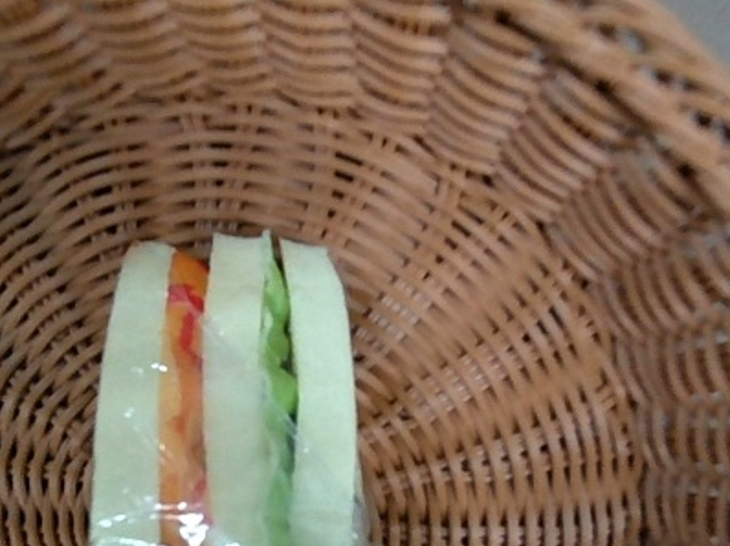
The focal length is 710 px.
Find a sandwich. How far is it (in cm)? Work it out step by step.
Position in the image: (222, 513)
Edge pixels: (92, 501), (362, 501)
Span in pixels = 362 − 92 = 270 px
True span ≈ 5.0 cm
Depth = focal length × true span / span in pixels = 710 × 5.0 / 270 = 13.1 cm
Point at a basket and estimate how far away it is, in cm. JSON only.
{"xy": [630, 440], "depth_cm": 18.5}
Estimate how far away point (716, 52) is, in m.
0.174
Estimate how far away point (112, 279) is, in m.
0.188
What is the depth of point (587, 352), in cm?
18.2
